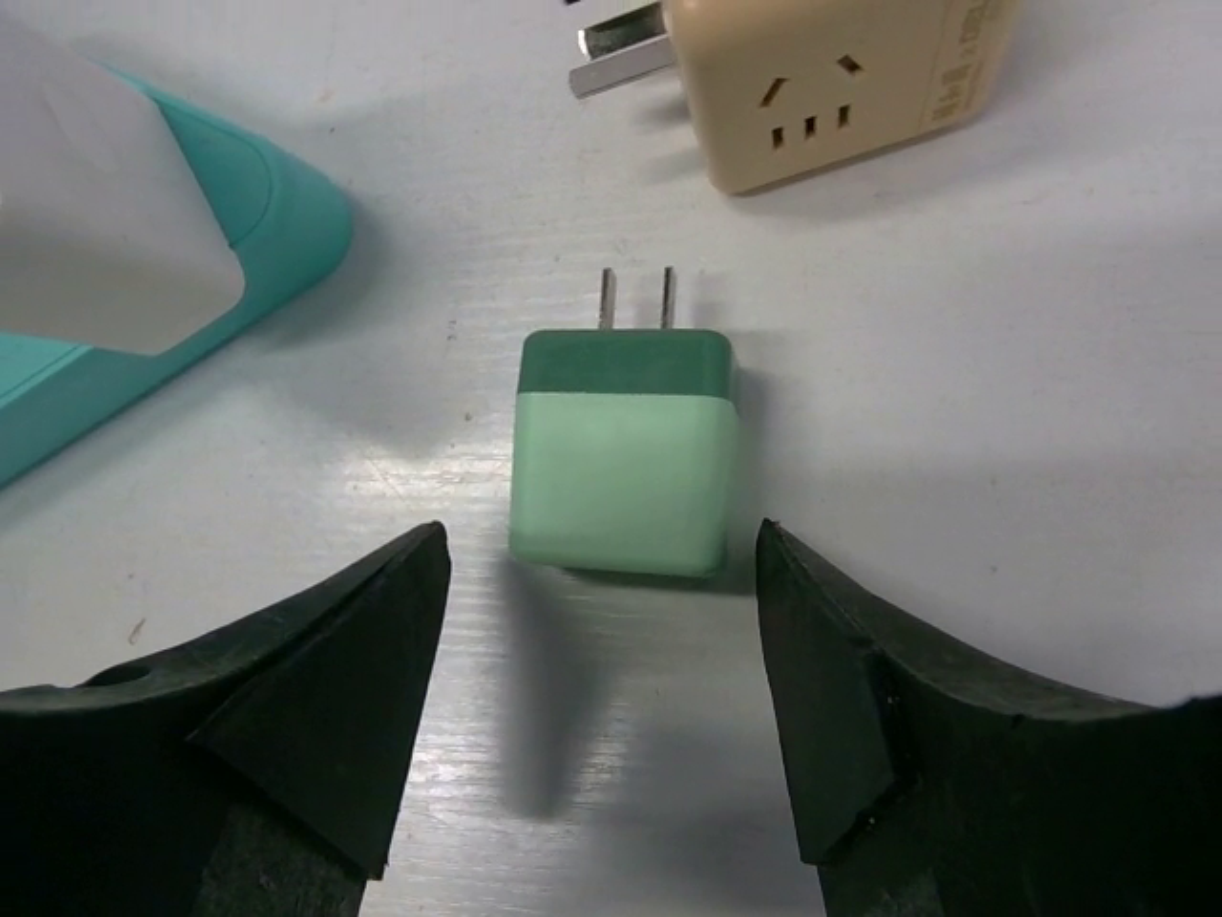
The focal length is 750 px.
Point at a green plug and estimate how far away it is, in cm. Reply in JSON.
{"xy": [625, 434], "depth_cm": 13.5}
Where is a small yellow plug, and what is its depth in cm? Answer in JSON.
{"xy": [799, 86], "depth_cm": 13.1}
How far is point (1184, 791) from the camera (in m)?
0.039
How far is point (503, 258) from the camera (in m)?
0.177
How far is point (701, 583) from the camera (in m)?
0.153
